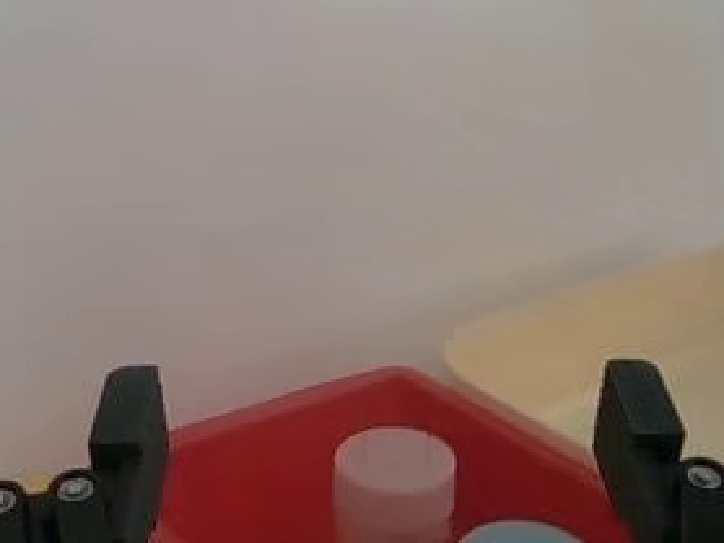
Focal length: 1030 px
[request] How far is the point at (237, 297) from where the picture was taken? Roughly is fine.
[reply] The depth is 539 millimeters.
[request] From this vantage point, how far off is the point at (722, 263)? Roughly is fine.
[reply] Looks like 770 millimeters.
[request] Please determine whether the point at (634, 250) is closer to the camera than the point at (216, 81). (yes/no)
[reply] No.
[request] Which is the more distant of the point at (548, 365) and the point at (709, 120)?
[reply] Looks like the point at (709, 120).
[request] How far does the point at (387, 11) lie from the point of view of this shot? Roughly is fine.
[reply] It's 556 millimeters away.
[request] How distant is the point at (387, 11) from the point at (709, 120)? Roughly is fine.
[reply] Close to 335 millimeters.
